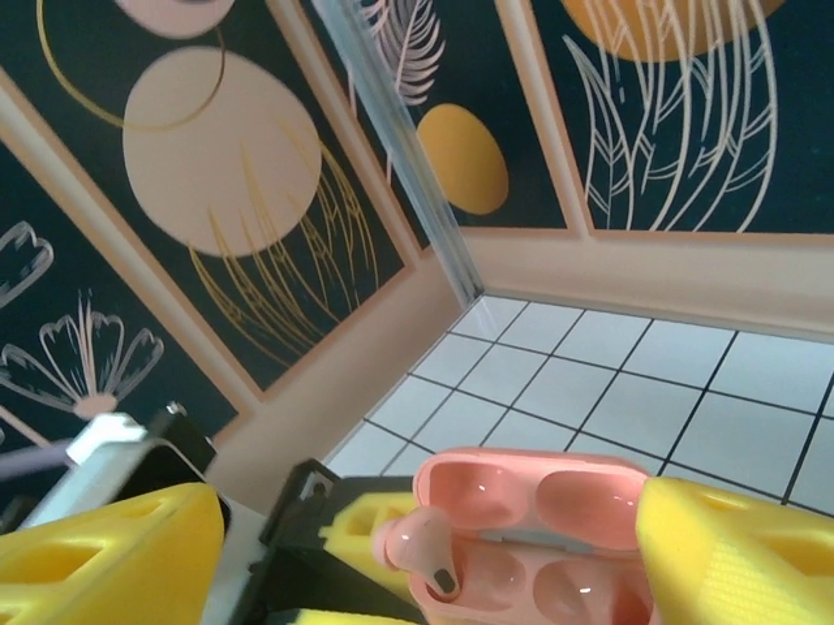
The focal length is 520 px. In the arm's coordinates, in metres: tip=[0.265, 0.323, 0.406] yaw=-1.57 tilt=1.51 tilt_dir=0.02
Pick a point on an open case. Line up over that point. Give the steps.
Open case: at (527, 569)
Spot straight below the gripper: (506, 623)
Offset right in the image ≈ 0.007 m
Offset up in the image ≈ 0.010 m
Image right, in the arm's axes = (cos(yaw), sin(yaw)) = (cos(-1.57), sin(-1.57)) = (0.001, -1.000)
Image up, in the arm's axes = (-sin(yaw), cos(yaw)) = (1.000, 0.001)
Move = offset right · image right + offset up · image up = 0.007 · (0.001, -1.000) + 0.010 · (1.000, 0.001) = (0.010, -0.007) m
Goal = tip + move = (0.265, 0.323) + (0.010, -0.007) = (0.275, 0.316) m
Length of the move = √(0.010² + (-0.007)²) = 0.012 m
Lined up before the move (within 0.02 m)? 0.012 < 0.02, so yes
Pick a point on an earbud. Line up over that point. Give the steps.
Earbud: at (424, 548)
Spot straight below the gripper: (506, 623)
Offset right in the image ≈ -0.012 m
Offset up in the image ≈ 0.012 m
Image right, in the arm's axes = (cos(yaw), sin(yaw)) = (cos(-1.57), sin(-1.57)) = (0.001, -1.000)
Image up, in the arm's axes = (-sin(yaw), cos(yaw)) = (1.000, 0.001)
Move = offset right · image right + offset up · image up = -0.012 · (0.001, -1.000) + 0.012 · (1.000, 0.001) = (0.012, 0.012) m
Goal = tip + move = (0.265, 0.323) + (0.012, 0.012) = (0.277, 0.335) m
Length of the move = √(0.012² + 0.012²) = 0.017 m
Lined up before the move (within 0.02 m)? 0.017 < 0.02, so yes
